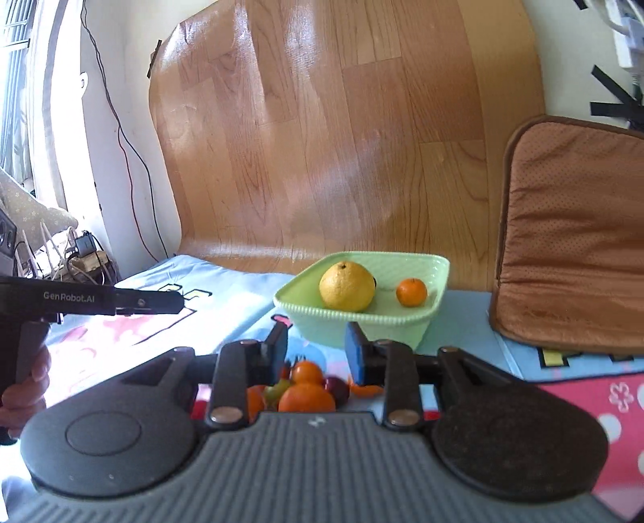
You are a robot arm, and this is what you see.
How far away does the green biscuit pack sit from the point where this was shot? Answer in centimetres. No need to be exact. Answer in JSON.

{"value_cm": null}

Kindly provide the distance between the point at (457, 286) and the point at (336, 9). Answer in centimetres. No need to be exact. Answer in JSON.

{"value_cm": 44}

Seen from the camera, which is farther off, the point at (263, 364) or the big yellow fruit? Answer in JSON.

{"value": "big yellow fruit"}

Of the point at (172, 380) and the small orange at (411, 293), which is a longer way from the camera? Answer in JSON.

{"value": "small orange at (411, 293)"}

